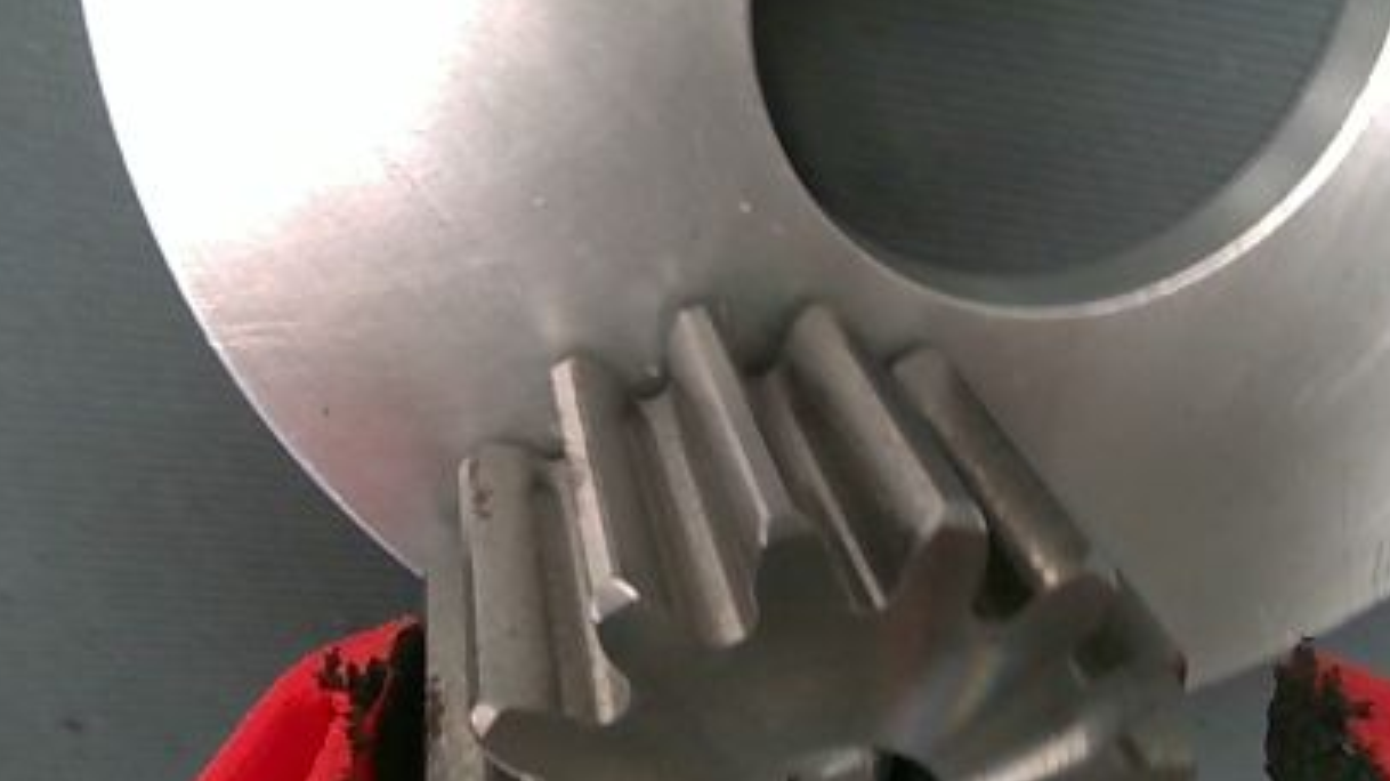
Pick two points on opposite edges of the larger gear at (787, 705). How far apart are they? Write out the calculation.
Real span ≈ 4.6 cm
Endpoints: (433, 705), (1169, 705)
Span in the image = 1169 - 433 = 736 px
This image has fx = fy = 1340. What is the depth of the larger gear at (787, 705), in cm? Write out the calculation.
Depth = focal length × real span / span in the image = 1340 × 4.6 / 736 = 8.4 cm
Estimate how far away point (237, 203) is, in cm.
8.7
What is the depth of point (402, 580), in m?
0.11
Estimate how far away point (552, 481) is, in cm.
9.4
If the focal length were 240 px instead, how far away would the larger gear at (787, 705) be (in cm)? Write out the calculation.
Depth = focal length × real span / span in the image = 240 × 4.6 / 736 = 1.5 cm
